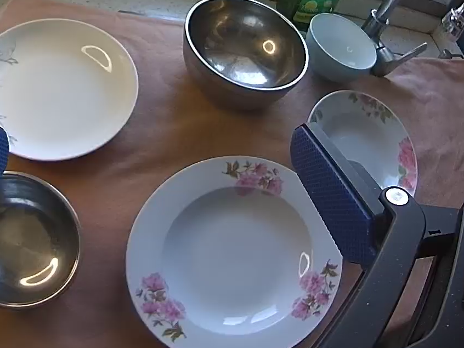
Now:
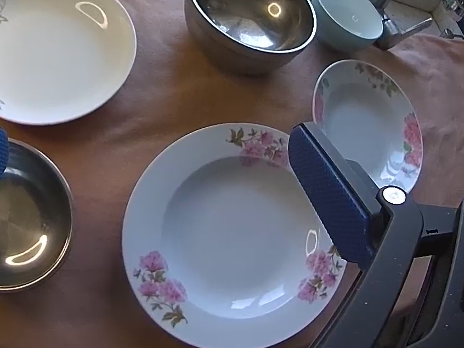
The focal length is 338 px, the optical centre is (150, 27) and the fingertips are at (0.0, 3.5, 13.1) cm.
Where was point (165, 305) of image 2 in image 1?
[165, 321]
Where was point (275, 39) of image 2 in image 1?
[269, 76]
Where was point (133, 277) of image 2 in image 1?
[135, 296]
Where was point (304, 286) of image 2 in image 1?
[298, 305]
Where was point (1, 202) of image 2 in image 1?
[14, 229]
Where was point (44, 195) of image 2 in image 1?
[54, 223]
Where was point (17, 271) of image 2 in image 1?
[30, 290]
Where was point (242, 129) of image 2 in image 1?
[238, 161]
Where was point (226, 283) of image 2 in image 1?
[223, 301]
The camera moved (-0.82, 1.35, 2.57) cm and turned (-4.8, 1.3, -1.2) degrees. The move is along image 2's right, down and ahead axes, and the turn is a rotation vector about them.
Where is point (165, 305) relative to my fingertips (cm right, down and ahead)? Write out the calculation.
In image 1: (165, 321)
Lens distortion: too large to triangulate
Depth ≈ 18.0 cm
Right of the camera ≈ 1.1 cm
Down from the camera ≈ 19.8 cm
Offset = (right, down, depth) − fingertips = (1.1, 19.8, 18.0) − (0.0, 3.5, 13.1) = (1.1, 16.3, 4.9) cm
Between the fingers? no
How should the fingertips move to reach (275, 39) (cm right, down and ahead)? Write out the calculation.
In image 1: (269, 76)
Lens distortion: small
Without the rotation = (269, 76) rotated by (4.8, -1.3, 1.2) degrees = (259, 49)
Parallax in x = 259 − 275 = -16 px
Pixels from centre = 259 − 150 = 109 px
Depth = (focal length × move right − pixels from centre × move ahead) / parallax = (338 × (-0.82) − 109 × 2.57) / (-16) = (-277.16 − 280.13) / (-16) = -557.29 / (-16) = 34.8 cm
Right of the camera ≈ 13.5 cm
Down from the camera ≈ 1.4 cm
Offset = (right, down, depth) − fingertips = (13.5, 1.4, 34.8) − (0.0, 3.5, 13.1) = (13.5, -2.1, 21.7) cm
Between the fingers? no
